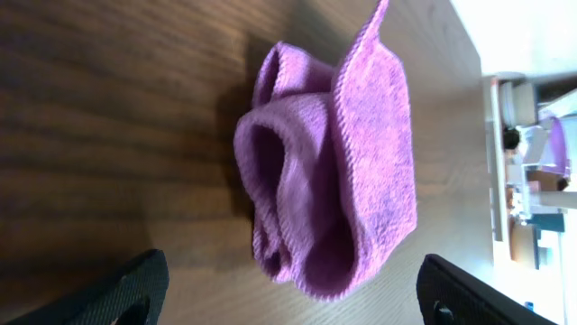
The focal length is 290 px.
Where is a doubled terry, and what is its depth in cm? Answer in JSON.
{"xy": [323, 153], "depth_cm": 11.9}
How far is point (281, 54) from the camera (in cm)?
12.9
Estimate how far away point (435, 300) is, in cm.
8.5
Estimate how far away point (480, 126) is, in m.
0.75
